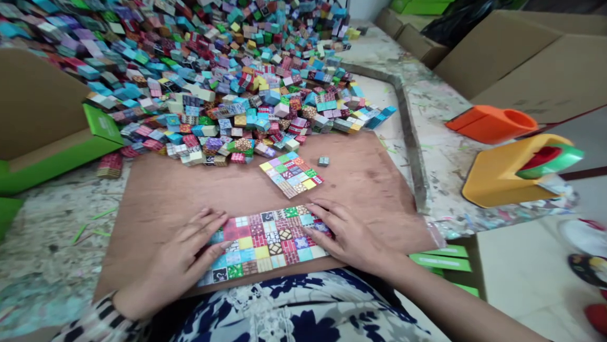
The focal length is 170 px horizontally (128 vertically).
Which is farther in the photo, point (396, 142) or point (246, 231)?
point (396, 142)

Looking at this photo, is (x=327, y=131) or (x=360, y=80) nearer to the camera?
(x=327, y=131)

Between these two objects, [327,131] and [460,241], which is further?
[460,241]

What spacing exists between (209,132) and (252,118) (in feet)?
0.295

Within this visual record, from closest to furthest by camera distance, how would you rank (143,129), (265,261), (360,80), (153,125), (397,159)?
(265,261) → (143,129) → (153,125) → (397,159) → (360,80)

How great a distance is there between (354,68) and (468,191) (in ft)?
1.764

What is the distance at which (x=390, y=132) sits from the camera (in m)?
0.446

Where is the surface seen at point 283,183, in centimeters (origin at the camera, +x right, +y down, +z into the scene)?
(-3.8, 2.9, 30.1)

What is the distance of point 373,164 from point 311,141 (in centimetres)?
15.3

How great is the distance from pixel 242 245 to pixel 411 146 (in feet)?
1.425

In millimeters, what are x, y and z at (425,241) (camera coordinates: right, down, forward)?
(207, 160, 313)

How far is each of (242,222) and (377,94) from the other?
593mm

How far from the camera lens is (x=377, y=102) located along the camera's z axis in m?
0.509

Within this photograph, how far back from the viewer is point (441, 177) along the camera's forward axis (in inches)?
15.62

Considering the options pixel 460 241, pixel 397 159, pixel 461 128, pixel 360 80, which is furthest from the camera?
pixel 460 241

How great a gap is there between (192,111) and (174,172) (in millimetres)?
153

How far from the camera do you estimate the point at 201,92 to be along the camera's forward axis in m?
0.277

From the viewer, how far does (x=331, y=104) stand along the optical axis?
1.153 feet

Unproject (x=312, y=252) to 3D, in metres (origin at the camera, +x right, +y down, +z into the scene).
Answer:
(0.012, 0.162, 0.253)

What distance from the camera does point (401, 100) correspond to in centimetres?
49.6

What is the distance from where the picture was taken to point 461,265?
646mm

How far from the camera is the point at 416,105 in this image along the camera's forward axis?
522 mm

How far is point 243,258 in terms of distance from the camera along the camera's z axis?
23.2 cm
